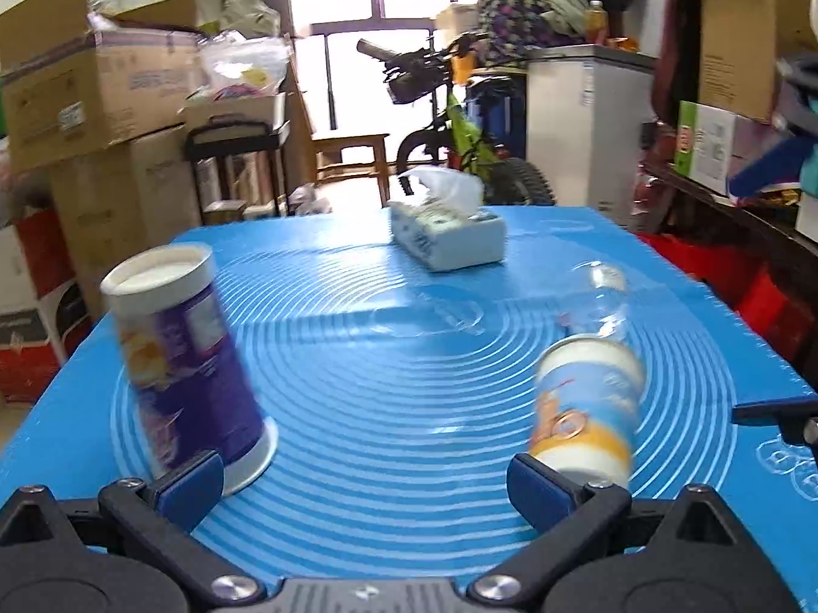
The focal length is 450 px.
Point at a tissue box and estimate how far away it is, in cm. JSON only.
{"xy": [445, 239], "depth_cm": 43.8}
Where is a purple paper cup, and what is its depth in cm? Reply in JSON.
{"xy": [194, 397], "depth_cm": 20.2}
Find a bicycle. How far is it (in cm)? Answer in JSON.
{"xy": [415, 74], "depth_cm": 132.7}
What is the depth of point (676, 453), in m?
0.225
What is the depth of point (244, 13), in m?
1.349
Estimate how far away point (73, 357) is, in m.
0.361
